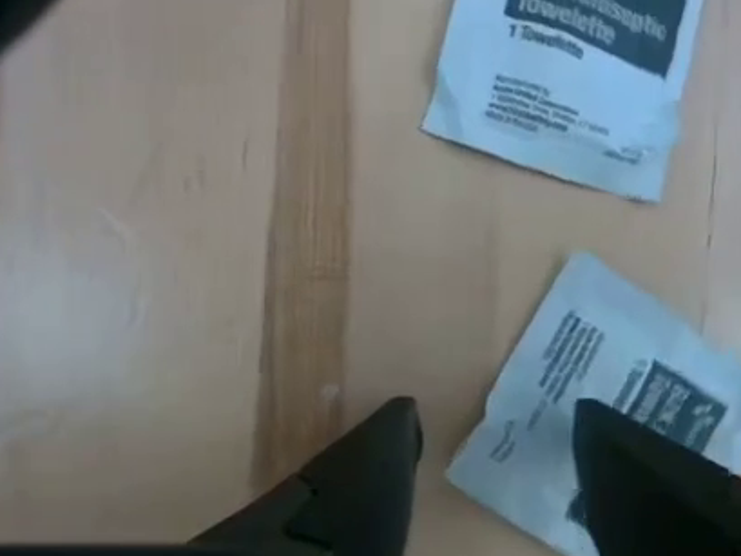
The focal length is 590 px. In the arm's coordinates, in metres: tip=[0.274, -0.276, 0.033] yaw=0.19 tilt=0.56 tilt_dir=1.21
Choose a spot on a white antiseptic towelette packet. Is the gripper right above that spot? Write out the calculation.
White antiseptic towelette packet: at (560, 76)
Spot straight below the gripper: (496, 430)
Gap right in the image ≈ 0.007 m
Gap up in the image ≈ 0.064 m
Image right, in the arm's axes = (cos(yaw), sin(yaw)) = (cos(0.19), sin(0.19)) = (0.982, 0.189)
Image up, in the arm's axes = (-sin(yaw), cos(yaw)) = (-0.189, 0.982)
Move = gap right × image right + gap up × image up = 0.007 × (0.982, 0.189) + 0.064 × (-0.189, 0.982) = (-0.005, 0.064) m
Target = tip + move = (0.274, -0.276) + (-0.005, 0.064) = (0.269, -0.212) m
Length of the move = √((-0.005)² + 0.064²) = 0.064 m
Lined up (within 0.02 m)? 0.064 ≥ 0.02, so no
